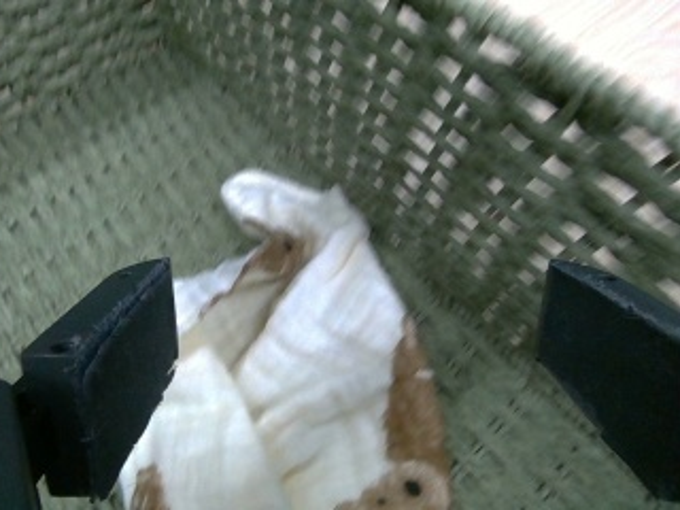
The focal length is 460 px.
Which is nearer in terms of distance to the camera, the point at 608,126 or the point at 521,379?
the point at 608,126

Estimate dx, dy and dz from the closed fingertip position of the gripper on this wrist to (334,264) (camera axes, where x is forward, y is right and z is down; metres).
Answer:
(0.066, -0.006, -0.004)

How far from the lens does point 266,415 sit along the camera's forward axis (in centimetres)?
16.5

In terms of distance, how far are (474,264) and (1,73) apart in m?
0.24

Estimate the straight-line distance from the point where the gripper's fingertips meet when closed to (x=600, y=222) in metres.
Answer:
0.06

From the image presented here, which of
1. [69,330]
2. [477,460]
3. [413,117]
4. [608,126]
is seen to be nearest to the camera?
[69,330]

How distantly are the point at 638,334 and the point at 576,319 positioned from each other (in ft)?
0.04

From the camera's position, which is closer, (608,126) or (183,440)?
(608,126)

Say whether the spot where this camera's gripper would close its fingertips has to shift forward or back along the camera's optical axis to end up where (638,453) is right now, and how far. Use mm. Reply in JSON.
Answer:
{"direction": "back", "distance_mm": 39}

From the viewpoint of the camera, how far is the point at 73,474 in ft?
0.21

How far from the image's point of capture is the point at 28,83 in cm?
22.8

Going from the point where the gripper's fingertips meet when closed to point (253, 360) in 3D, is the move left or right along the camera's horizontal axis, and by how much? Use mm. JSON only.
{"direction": "left", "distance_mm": 36}

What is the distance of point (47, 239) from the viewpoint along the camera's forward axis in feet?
0.69

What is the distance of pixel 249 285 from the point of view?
0.595ft

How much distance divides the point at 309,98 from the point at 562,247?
11.0 centimetres

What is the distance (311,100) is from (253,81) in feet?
0.15

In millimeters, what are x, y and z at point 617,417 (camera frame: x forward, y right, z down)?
(78, 46, 27)

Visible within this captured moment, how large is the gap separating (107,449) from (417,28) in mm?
119

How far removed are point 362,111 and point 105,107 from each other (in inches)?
6.31

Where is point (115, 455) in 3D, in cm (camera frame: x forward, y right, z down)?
(7.1, -3.5, 3.2)

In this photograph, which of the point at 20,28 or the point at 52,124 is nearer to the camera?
the point at 20,28

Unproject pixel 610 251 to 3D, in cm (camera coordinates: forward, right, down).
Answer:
(12.0, 6.9, -0.1)

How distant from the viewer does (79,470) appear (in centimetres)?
6.4

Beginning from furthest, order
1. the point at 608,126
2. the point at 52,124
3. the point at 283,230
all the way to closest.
the point at 52,124 > the point at 283,230 > the point at 608,126

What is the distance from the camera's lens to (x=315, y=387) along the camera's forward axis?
6.54 inches

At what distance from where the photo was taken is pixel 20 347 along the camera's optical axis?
0.615 feet

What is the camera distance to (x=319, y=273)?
0.18 metres
